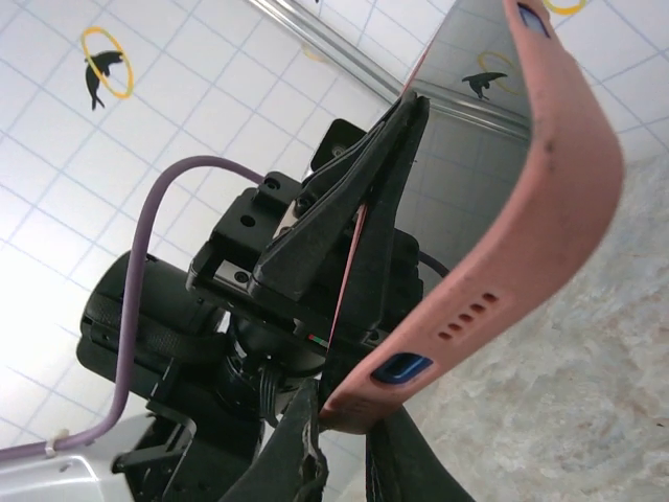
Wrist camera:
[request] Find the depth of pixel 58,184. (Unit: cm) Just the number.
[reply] 60.9
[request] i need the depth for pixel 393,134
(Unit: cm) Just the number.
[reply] 12.9
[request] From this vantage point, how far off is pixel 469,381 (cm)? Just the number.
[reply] 50.7
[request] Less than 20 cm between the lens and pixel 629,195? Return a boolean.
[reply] False
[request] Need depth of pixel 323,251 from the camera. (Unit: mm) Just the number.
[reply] 144
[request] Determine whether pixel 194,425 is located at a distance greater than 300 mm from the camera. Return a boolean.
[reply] False
